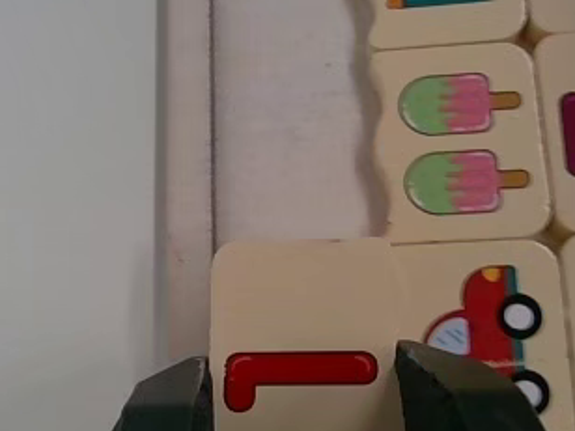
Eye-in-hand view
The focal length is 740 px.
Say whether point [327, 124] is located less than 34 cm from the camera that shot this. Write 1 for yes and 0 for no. 1
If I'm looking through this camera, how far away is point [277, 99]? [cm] About 14.0 cm.
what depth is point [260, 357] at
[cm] Somewhere near 10.1 cm.
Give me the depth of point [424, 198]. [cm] That's 13.0 cm.
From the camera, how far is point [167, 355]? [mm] It's roughly 128 mm from the lens.
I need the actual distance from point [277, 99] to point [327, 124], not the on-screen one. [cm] approx 1.1 cm
